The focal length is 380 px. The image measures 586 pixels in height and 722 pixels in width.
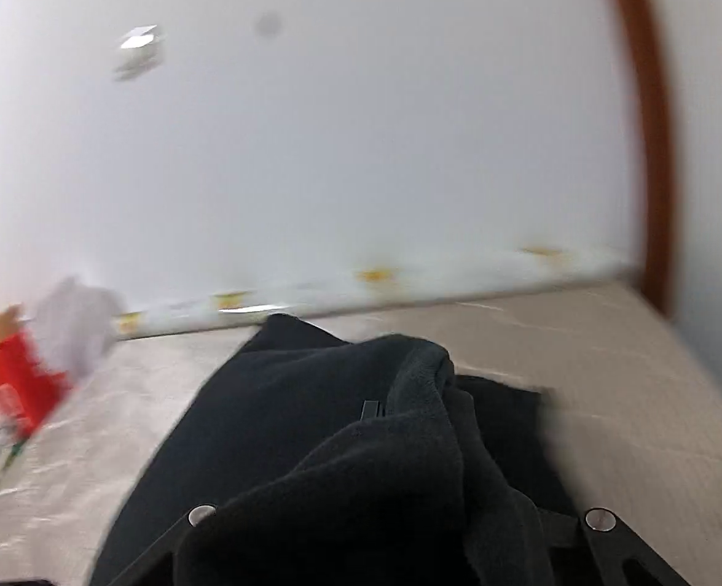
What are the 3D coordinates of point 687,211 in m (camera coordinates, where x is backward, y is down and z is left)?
(-0.399, -0.132, -0.467)

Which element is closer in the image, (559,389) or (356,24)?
(559,389)

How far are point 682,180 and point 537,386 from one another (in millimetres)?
405

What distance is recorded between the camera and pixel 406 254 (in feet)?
2.000

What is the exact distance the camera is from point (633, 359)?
1.013ft

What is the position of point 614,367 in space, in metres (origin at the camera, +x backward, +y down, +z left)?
(-0.309, 0.070, -0.245)

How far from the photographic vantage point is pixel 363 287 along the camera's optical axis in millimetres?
546

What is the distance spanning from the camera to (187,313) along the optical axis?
639 mm

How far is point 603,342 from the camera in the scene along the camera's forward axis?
34.8 centimetres

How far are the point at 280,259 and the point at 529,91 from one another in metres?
0.490

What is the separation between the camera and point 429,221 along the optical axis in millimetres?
587

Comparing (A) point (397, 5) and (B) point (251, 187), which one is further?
(B) point (251, 187)

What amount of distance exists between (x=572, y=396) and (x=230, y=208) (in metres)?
0.574

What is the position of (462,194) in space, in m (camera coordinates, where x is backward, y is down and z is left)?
(-0.565, -0.155, -0.154)

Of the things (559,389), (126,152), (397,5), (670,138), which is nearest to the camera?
(559,389)

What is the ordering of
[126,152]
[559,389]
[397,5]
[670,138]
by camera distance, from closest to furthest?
[559,389] < [670,138] < [397,5] < [126,152]

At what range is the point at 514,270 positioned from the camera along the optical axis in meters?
0.494

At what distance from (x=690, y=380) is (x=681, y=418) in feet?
0.196

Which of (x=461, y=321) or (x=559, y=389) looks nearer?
(x=559, y=389)

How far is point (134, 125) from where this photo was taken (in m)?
0.577

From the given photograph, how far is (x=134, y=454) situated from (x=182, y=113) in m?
0.537

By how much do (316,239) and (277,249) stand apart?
0.233 feet

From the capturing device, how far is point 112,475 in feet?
1.104
